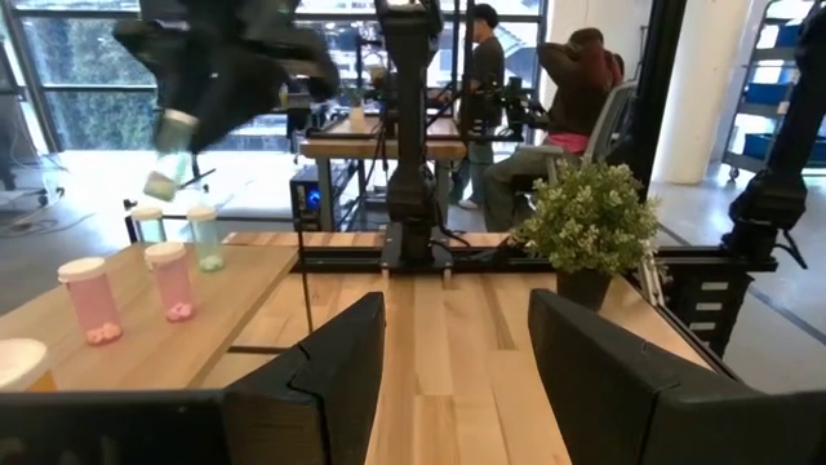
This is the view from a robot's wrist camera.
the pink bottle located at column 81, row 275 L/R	left
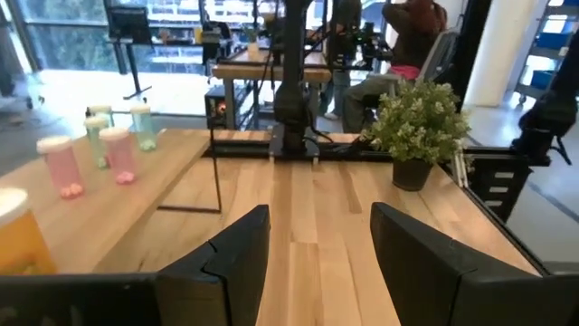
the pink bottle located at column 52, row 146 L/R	left
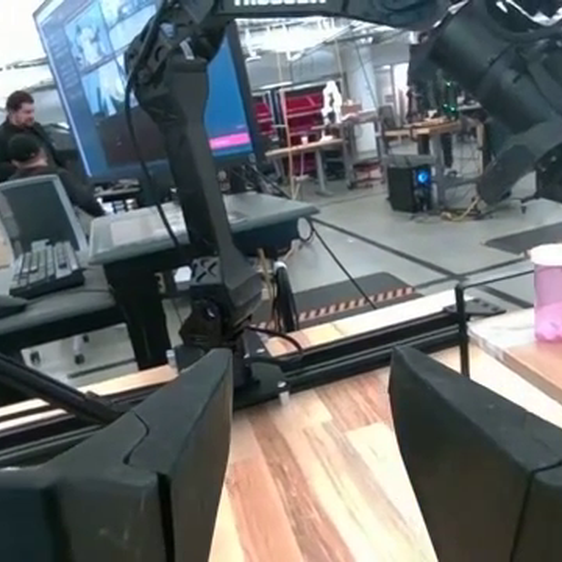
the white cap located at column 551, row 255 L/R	right
